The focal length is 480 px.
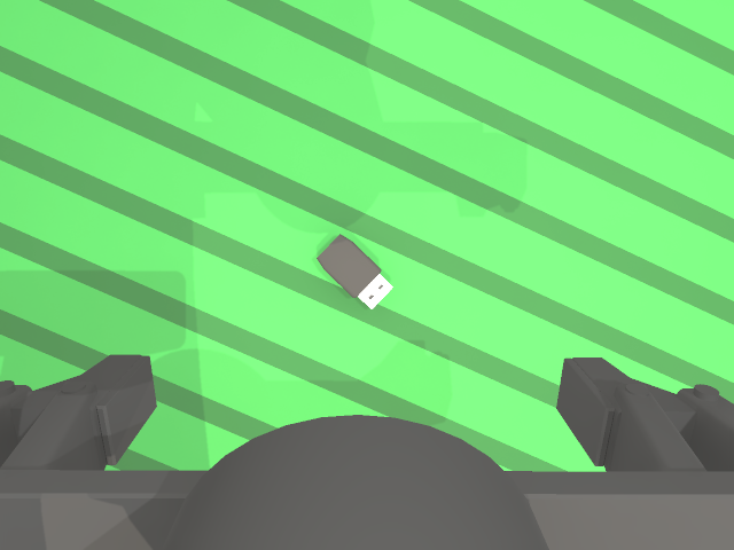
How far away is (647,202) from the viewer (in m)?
0.227

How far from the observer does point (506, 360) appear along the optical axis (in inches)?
8.90

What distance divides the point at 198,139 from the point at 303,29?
68 mm

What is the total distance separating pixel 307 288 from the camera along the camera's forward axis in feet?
0.725

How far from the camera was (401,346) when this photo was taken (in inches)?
8.81

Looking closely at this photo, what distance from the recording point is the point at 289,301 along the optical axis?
0.724ft

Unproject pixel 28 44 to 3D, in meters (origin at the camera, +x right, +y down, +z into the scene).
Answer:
(-0.149, -0.101, 0.212)

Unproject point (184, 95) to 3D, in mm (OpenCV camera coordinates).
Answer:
(-82, -80, 216)

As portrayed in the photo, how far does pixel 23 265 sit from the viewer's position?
0.215 meters

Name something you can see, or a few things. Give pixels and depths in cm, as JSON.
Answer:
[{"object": "plug", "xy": [354, 270], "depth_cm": 21.2}]

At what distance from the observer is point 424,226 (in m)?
0.223

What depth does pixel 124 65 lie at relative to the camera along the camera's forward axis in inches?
8.43

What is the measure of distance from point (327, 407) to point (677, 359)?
0.168 metres

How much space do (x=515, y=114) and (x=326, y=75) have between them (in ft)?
0.291

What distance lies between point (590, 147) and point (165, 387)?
22.5 cm
